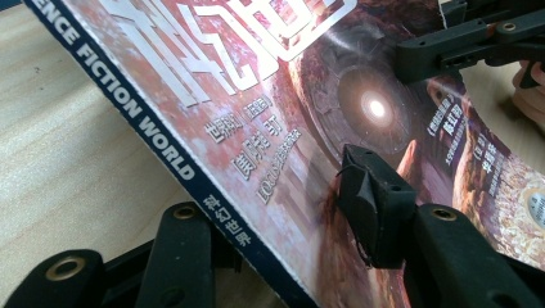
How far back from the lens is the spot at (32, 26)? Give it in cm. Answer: 10.3 cm
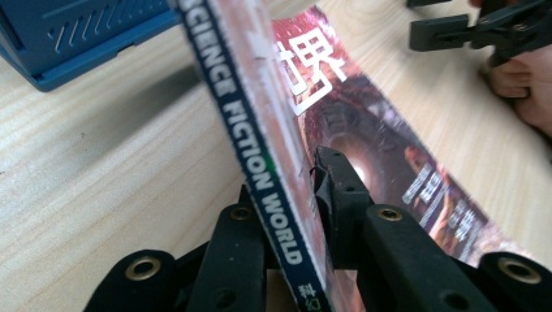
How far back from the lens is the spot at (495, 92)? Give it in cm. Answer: 29.2 cm
